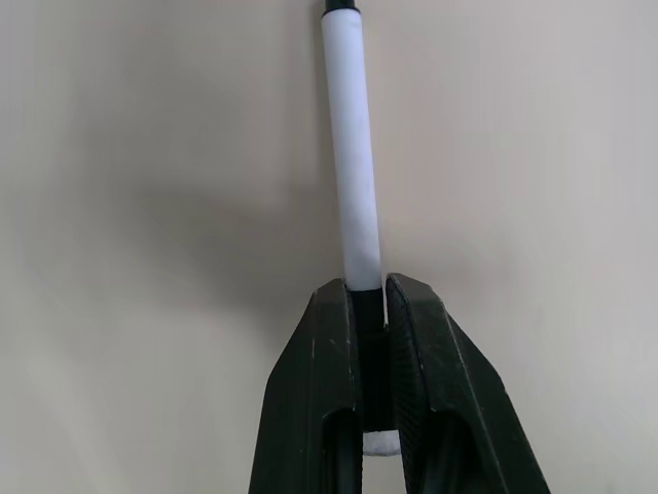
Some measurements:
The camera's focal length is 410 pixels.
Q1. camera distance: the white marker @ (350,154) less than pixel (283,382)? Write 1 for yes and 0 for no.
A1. 0

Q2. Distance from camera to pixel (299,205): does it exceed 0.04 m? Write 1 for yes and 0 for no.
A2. 1

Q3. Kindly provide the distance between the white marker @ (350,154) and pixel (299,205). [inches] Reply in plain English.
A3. Going straight from the white marker @ (350,154) to pixel (299,205) covers 0.7 in.

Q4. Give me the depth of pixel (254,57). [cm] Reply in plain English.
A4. Pixel (254,57) sits 9.3 cm from the camera.

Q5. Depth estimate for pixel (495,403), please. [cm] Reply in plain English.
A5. Along the camera's viewing axis, pixel (495,403) is 6.1 cm out.

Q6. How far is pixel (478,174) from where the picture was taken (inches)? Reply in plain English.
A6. The range from the camera to pixel (478,174) is 3.9 in.

